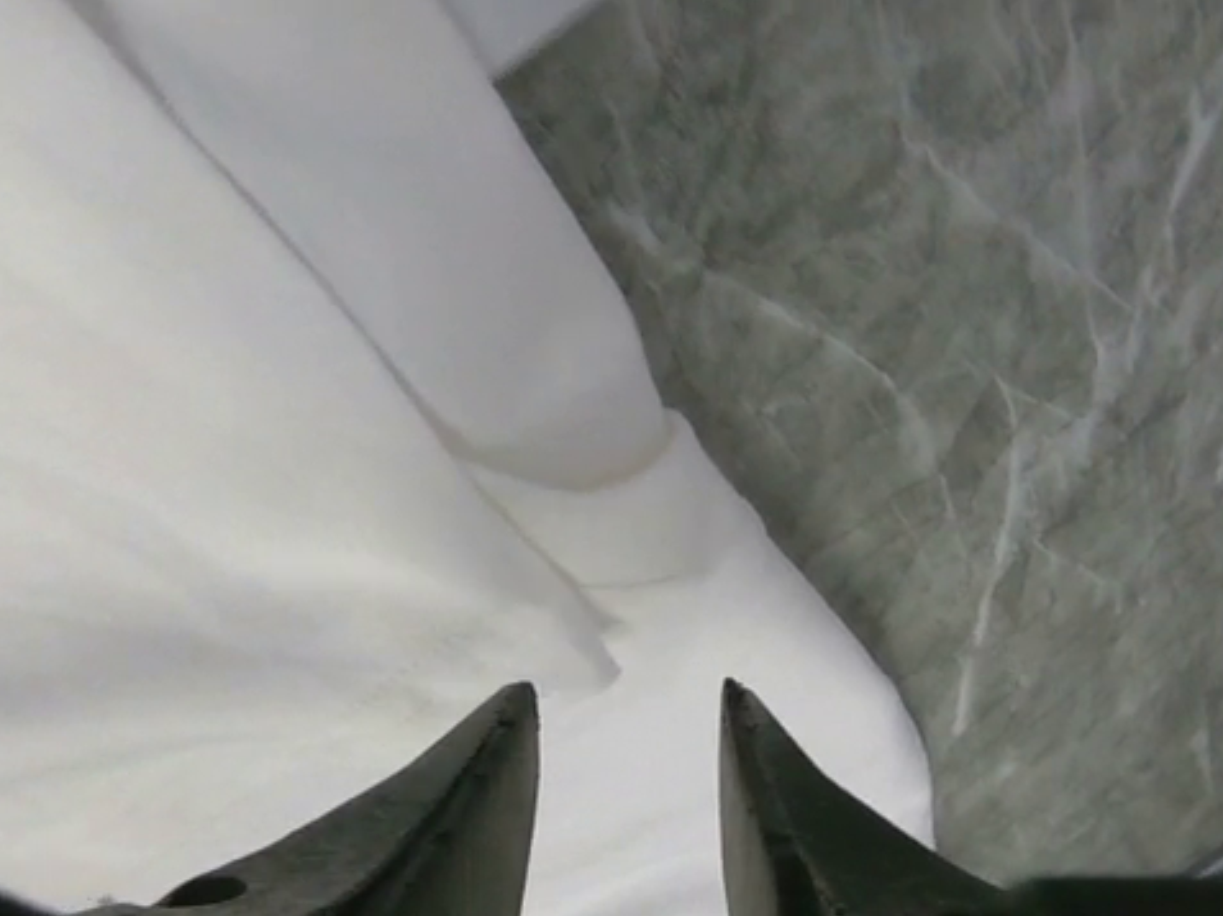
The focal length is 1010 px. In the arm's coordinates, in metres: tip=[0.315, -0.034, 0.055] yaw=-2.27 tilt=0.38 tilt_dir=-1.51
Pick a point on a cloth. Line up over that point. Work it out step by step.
Cloth: pixel (249, 440)
Spot straight below the gripper: (576, 580)
Gap right in the picture ≈ -0.048 m
Gap up in the picture ≈ 0.032 m
Picture right, in the arm's axes = (cos(yaw), sin(yaw)) = (cos(-2.27), sin(-2.27)) = (-0.644, -0.765)
Picture up, in the arm's axes = (-sin(yaw), cos(yaw)) = (0.765, -0.644)
Move = gap right · picture right + gap up · picture up = -0.048 · (-0.644, -0.765) + 0.032 · (0.765, -0.644) = (0.055, 0.016) m
Goal = tip + move = (0.315, -0.034) + (0.055, 0.016) = (0.370, -0.018) m
Length of the move = √(0.055² + 0.016²) = 0.057 m
Lined up already (within 0.02 m)? 0.057 ≥ 0.02, so no
